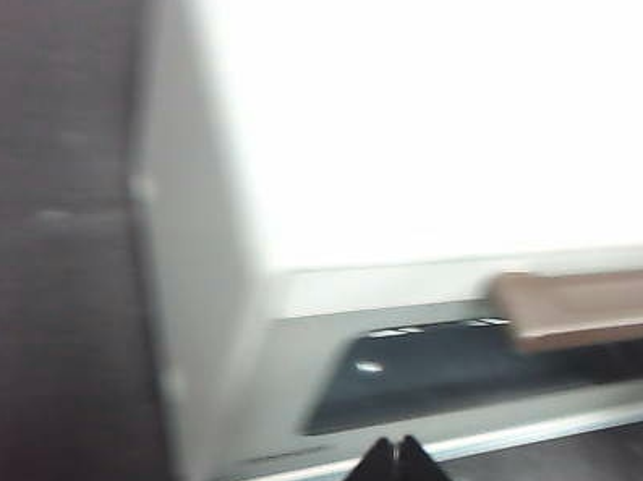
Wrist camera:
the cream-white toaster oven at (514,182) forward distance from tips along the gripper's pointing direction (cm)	15.1
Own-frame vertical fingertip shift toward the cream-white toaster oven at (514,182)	up
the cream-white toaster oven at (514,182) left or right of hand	right
